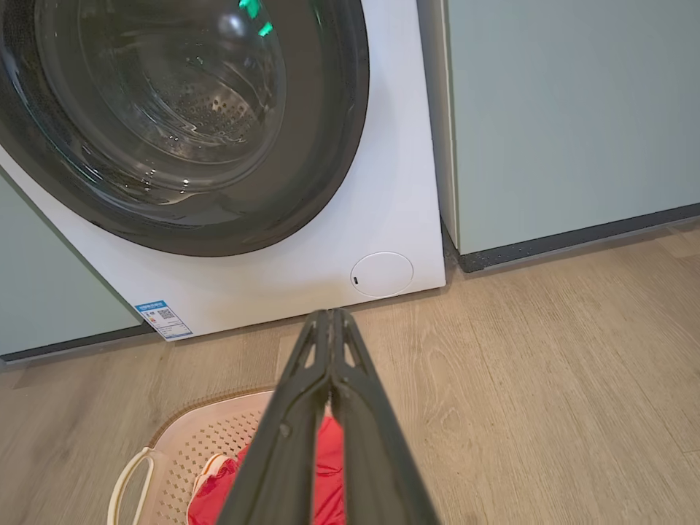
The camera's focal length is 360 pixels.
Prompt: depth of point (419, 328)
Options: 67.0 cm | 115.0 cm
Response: 67.0 cm

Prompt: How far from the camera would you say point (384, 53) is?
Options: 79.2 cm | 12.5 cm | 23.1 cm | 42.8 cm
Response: 42.8 cm

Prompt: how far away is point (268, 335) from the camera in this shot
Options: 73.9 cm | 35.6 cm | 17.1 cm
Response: 73.9 cm

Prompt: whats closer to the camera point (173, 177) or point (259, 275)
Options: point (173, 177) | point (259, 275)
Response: point (173, 177)

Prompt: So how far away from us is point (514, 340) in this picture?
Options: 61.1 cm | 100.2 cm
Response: 61.1 cm

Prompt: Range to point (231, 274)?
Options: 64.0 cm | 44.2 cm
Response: 64.0 cm

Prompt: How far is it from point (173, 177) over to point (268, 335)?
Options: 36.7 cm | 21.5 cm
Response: 36.7 cm

